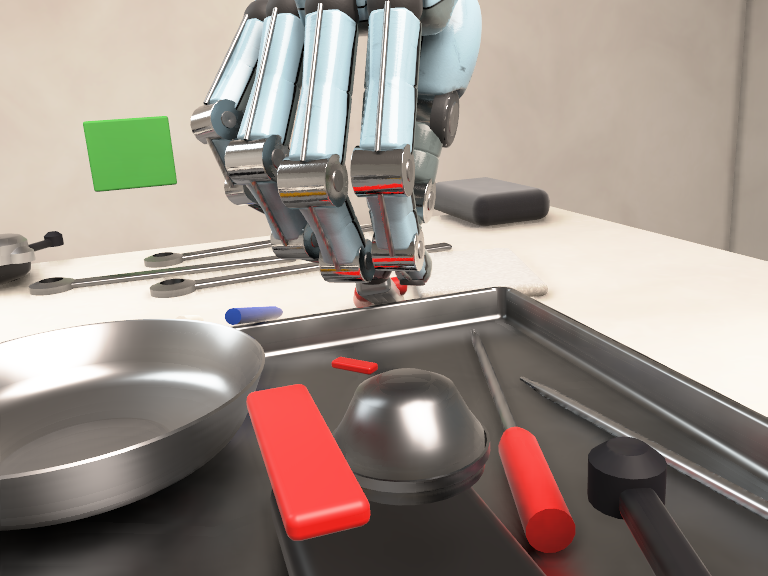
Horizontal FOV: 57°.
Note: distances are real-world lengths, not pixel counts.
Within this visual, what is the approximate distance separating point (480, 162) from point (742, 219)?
1088 mm

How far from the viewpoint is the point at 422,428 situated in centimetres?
23.8

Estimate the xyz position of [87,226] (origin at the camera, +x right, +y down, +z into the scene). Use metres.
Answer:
(-0.849, -0.176, 2.023)

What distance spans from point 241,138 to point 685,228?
2695 mm

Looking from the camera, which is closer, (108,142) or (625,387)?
(625,387)

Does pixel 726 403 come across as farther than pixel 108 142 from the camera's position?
No

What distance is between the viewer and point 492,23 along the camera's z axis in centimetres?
224.2

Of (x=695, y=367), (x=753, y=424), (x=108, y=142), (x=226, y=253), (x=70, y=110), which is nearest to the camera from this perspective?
(x=753, y=424)

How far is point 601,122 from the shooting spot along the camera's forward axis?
244.5cm

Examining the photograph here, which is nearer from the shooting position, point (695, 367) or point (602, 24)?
point (695, 367)

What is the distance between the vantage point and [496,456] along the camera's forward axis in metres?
0.401

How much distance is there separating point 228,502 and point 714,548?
236 millimetres

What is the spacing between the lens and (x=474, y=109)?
229.3 cm

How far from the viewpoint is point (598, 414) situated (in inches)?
16.62

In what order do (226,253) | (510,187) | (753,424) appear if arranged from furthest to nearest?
(510,187) > (226,253) > (753,424)

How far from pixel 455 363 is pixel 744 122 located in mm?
2498

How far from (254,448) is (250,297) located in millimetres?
365

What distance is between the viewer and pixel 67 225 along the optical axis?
79.00 inches

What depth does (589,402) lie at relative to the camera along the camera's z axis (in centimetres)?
46.0

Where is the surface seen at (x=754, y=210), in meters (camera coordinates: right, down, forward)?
(1.363, -0.285, 2.600)

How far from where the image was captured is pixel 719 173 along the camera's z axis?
2.647m

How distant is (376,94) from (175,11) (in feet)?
6.408

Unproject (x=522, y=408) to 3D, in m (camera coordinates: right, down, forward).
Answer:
(0.090, 0.078, 0.458)
